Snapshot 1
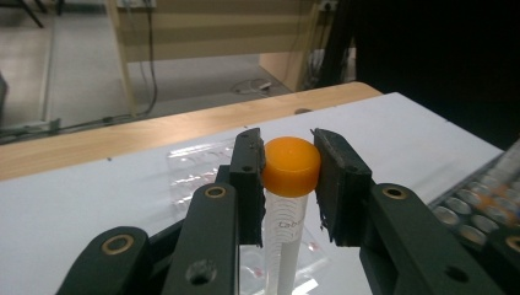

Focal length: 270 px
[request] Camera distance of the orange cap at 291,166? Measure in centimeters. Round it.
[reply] 9
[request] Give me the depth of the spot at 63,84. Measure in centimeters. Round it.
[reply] 178
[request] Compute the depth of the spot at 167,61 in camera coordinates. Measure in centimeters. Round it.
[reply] 223
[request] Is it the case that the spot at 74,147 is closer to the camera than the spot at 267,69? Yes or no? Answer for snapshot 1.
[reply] Yes.
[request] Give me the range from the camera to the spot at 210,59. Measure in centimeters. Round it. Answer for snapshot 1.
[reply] 238
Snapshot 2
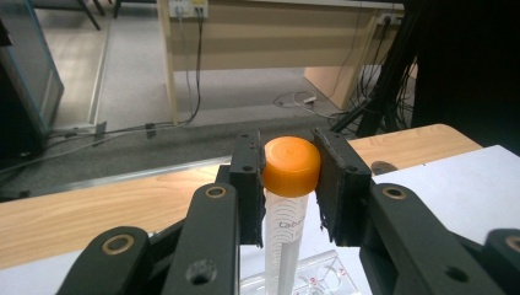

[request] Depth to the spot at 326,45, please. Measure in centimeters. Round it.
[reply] 153
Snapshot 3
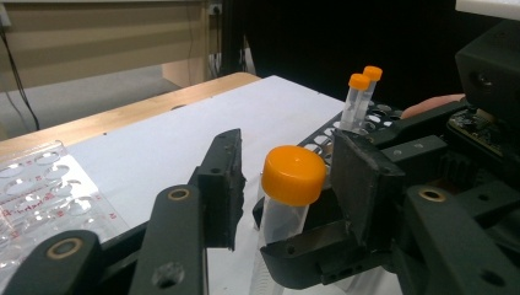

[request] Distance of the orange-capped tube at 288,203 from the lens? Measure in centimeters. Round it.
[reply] 9
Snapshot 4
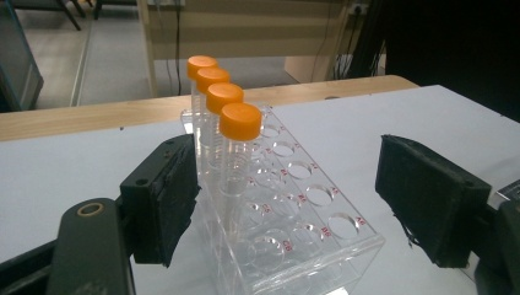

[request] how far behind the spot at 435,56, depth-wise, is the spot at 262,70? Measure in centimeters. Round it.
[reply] 118
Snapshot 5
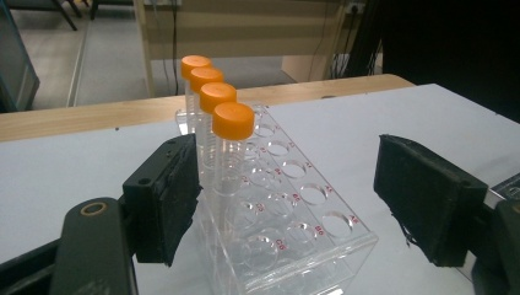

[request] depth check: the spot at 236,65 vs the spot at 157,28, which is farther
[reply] spot at 236,65
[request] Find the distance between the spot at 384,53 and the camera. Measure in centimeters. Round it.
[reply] 140
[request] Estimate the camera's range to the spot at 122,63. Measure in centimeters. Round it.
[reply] 215
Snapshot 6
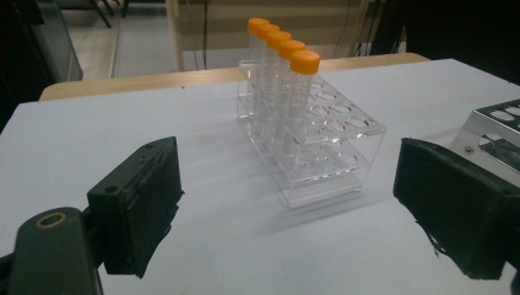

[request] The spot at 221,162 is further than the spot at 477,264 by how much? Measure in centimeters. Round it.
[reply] 21
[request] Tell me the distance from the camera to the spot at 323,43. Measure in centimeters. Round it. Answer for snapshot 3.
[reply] 115
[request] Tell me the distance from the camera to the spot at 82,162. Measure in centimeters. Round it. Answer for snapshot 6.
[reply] 26
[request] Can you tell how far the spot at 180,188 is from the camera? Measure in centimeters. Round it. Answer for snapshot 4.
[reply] 8
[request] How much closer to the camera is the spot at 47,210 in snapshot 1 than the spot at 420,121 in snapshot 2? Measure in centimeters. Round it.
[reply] 108
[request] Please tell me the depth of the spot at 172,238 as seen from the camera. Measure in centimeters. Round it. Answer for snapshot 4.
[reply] 8
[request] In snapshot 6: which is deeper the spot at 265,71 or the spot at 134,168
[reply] spot at 265,71
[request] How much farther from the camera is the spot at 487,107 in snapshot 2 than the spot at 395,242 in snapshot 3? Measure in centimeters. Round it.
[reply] 94
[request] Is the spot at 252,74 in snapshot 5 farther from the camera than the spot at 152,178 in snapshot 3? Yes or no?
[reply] Yes.
